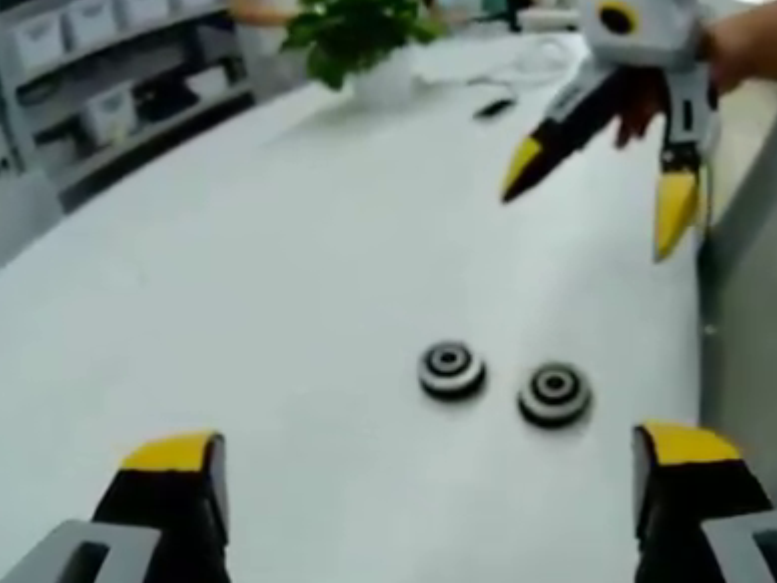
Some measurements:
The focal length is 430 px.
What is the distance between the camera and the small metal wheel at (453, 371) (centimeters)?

The depth is 25.4 cm.

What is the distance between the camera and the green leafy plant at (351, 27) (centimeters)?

The depth is 77.1 cm.

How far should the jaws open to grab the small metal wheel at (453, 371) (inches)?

Roughly 1.6 in.

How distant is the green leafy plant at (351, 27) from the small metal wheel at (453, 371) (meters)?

0.740 m or so.

